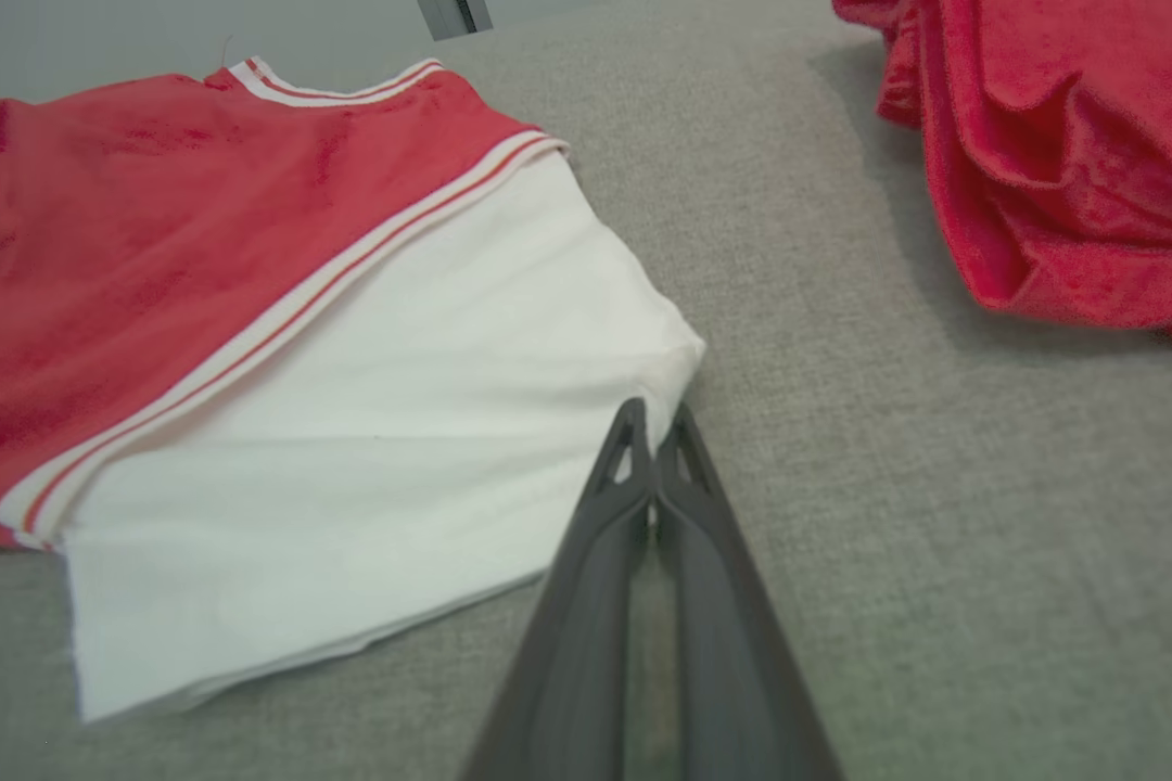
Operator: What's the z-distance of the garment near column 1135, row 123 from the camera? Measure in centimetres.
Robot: It's about 8.6 cm away.
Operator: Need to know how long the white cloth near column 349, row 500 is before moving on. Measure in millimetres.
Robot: Roughly 132 mm at its longest.
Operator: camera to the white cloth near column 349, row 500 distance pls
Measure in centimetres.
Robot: I'd estimate 10.3 cm.
